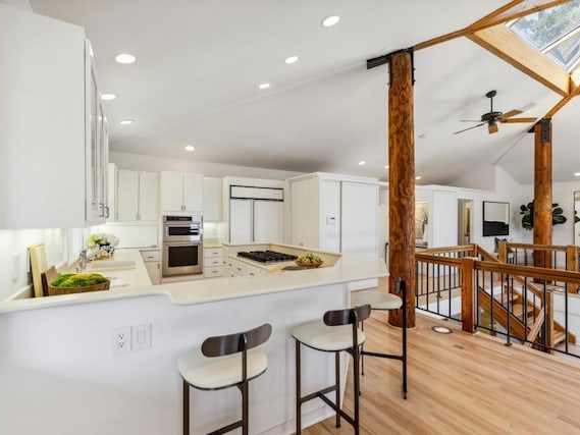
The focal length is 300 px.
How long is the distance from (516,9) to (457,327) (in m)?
3.47

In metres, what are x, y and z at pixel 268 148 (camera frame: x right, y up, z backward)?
(-0.39, 1.31, -5.67)

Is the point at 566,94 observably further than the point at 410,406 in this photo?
Yes

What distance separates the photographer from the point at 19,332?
1307 mm

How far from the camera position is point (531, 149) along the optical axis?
7.49 m

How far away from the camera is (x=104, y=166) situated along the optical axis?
6.87 ft

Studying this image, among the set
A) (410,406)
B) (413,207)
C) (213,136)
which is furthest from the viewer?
(213,136)

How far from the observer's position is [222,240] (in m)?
5.95

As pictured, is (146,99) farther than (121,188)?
No

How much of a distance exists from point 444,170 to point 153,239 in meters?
7.59

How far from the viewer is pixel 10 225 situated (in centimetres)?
117

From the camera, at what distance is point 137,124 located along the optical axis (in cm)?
402

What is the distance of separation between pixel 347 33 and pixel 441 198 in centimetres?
568

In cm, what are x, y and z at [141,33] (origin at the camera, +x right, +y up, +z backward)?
(-98, 122, -202)

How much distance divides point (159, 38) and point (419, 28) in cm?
244

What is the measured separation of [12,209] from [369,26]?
113 inches

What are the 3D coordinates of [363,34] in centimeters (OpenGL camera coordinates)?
(69, 172, -278)

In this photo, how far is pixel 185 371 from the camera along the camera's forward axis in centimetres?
141

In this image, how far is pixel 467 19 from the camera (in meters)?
2.92

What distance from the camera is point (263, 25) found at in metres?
2.22

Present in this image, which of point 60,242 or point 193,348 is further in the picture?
point 60,242

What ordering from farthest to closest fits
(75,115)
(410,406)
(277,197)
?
(277,197)
(410,406)
(75,115)

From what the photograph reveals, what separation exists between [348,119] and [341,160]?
1.70 meters
